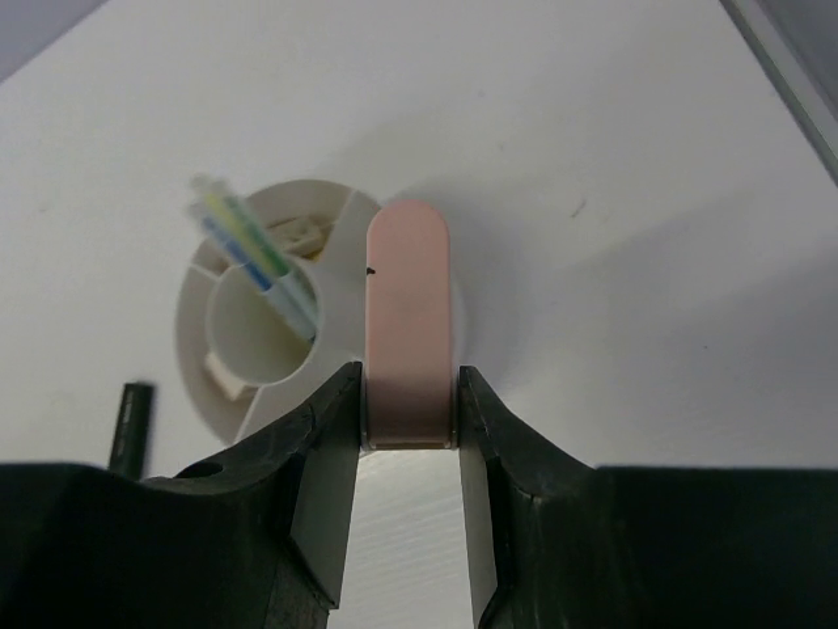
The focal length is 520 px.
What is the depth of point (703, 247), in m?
0.288
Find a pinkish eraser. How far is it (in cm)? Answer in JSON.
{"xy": [409, 256], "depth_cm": 13.3}
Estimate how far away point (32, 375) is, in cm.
43.3
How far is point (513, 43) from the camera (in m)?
0.333
